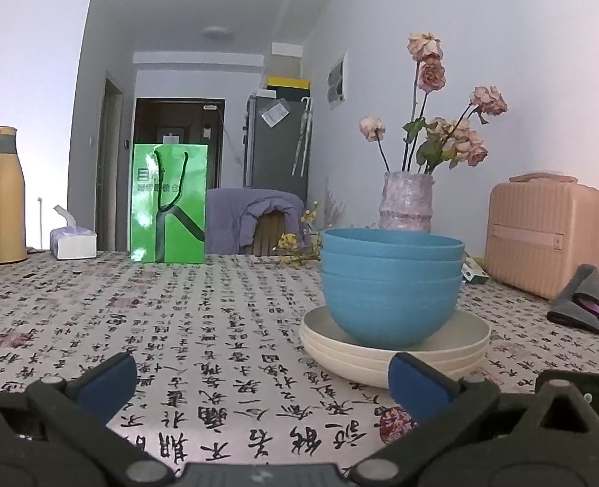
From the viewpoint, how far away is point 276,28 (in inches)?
150.30

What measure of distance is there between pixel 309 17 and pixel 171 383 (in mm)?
3937

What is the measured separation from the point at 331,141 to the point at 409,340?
112.07 inches

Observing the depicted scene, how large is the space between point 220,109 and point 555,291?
525.6cm

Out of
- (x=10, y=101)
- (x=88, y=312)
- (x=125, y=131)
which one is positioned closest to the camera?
(x=88, y=312)

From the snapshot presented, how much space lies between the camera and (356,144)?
8.185 feet

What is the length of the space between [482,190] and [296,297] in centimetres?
87.1

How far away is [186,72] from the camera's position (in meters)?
5.03

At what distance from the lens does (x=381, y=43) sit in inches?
80.17

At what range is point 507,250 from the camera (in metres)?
0.86

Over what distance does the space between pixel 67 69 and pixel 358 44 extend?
2.35 m

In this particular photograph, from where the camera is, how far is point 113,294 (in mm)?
597

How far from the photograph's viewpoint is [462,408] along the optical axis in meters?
0.08

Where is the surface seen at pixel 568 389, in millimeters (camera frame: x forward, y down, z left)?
(78, 36, -69)

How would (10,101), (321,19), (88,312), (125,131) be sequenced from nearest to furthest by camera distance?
(88,312) < (10,101) < (321,19) < (125,131)

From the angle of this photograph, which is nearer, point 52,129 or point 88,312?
point 88,312

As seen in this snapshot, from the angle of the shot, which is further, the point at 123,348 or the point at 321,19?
the point at 321,19

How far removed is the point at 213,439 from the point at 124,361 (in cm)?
17.5

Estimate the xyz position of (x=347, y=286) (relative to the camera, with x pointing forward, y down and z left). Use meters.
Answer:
(0.375, 0.041, -0.046)

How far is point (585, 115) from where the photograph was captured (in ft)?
2.48

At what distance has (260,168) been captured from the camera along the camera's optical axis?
12.074ft

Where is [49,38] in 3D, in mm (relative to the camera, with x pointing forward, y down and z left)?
(2582, -1824, 2109)
